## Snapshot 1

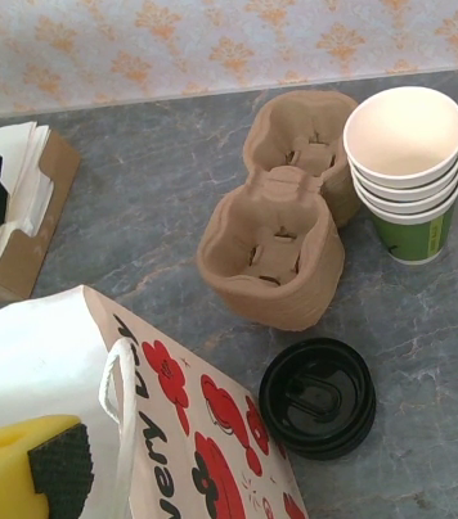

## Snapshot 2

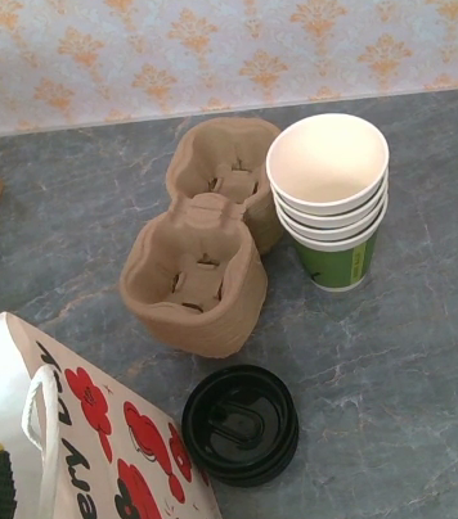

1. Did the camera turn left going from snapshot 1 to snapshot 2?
No.
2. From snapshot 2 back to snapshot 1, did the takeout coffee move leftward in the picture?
No.
